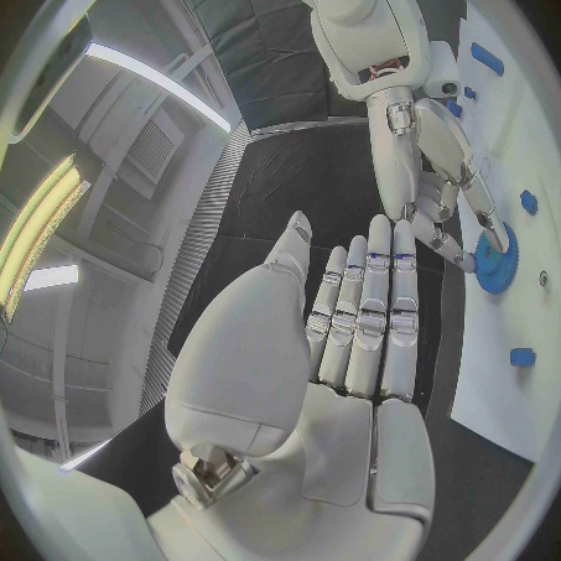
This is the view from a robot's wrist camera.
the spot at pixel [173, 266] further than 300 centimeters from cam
No.
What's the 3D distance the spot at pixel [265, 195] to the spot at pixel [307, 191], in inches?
Around 10.9 inches.
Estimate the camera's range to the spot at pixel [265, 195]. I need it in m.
Around 1.005 meters.
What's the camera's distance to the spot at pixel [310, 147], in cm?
Around 97.1 centimeters.
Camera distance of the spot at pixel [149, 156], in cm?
Around 136.0 centimeters.
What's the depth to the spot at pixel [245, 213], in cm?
Around 103.7 centimeters.
